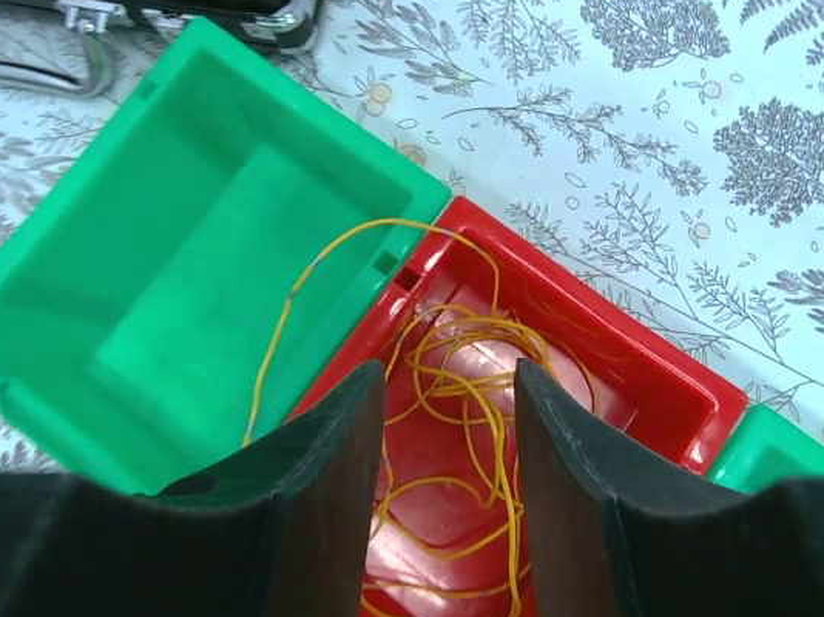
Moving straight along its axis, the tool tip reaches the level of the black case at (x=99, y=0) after 20.0 cm.
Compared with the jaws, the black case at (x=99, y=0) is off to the left.
